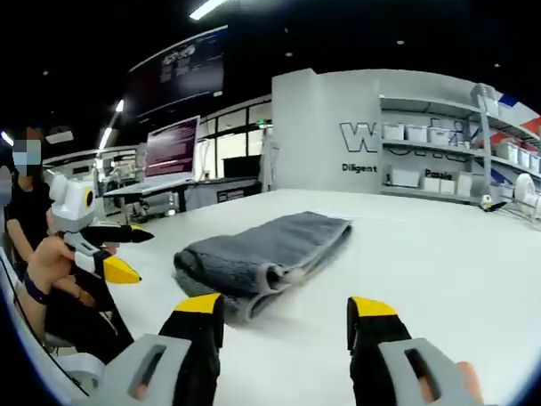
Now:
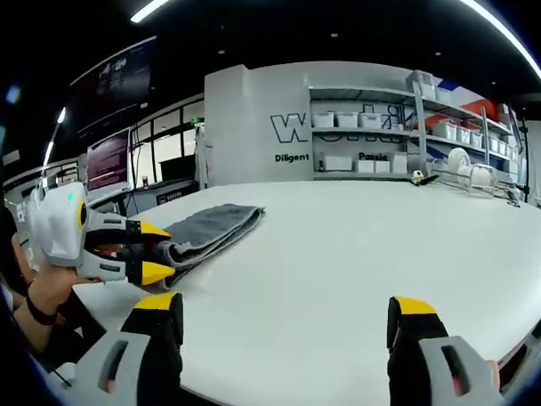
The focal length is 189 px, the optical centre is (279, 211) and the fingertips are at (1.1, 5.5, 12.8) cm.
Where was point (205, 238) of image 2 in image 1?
[299, 253]
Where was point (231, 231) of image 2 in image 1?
[328, 248]
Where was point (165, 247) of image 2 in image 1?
[261, 270]
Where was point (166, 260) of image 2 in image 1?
[257, 285]
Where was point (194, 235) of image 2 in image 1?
[286, 249]
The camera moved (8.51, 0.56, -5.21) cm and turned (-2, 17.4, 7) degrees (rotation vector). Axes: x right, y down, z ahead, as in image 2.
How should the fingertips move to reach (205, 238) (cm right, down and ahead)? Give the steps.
In image 1: (299, 253)
Lens distortion: too large to triangulate
Estimated depth ≈ 32.0 cm
Right of the camera ≈ -13.3 cm
Down from the camera ≈ 4.7 cm
Offset = (right, down, depth) − fingertips = (-13.3, 4.7, 32.0) − (1.1, 5.5, 12.8) = (-14.4, -0.8, 19.2) cm
Would closing now pinch that exact spot? no
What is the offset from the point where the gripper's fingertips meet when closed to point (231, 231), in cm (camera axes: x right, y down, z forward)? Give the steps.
In image 1: (328, 248)
Lens distortion: small
With the camera's turn undone = (328, 248) rotated by (2, -17.4, -7) degrees = (273, 237)
Parallax in x = 273 − 231 = 42 px
Pixels from centre = 273 − 279 = -6 px
Depth = (focal length × move right − pixels from centre × move ahead) ÷ parallax = (189 × 8.51 − (-6) × (-5.21)) ÷ 42 = (1608.39 − 31.26) ÷ 42 = 1577.13 ÷ 42 = 37.6 cm
Right of the camera ≈ -9.8 cm
Down from the camera ≈ 4.1 cm
Offset = (right, down, depth) − fingertips = (-9.8, 4.1, 37.6) − (1.1, 5.5, 12.8) = (-10.9, -1.4, 24.8) cm
Would closing now pinch that exact spot? no
